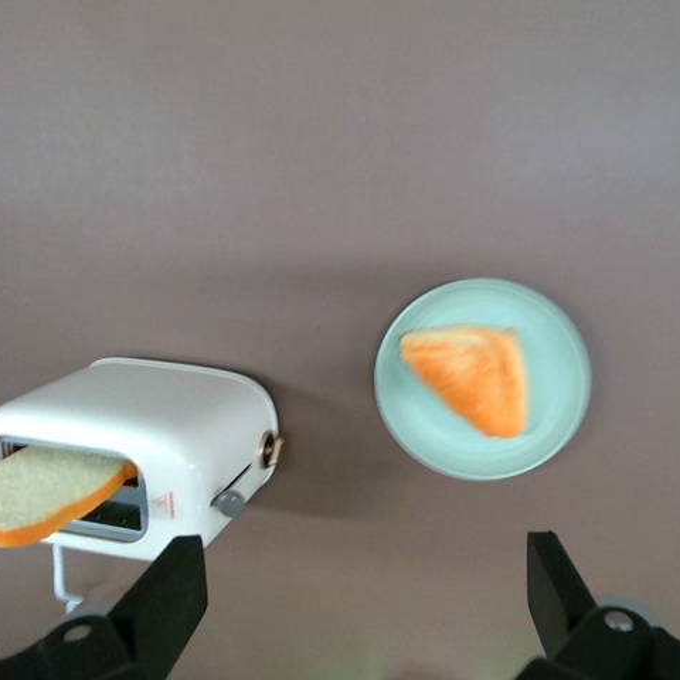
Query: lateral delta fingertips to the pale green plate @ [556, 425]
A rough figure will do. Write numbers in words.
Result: Right fifteen centimetres
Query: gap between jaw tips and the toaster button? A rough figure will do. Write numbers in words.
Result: Thirty-four centimetres
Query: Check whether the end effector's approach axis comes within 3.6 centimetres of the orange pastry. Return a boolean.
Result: False
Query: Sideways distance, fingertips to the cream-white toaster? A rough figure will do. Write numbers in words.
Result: Left twenty centimetres
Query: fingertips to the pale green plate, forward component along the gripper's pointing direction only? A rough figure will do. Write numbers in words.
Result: Thirty-seven centimetres
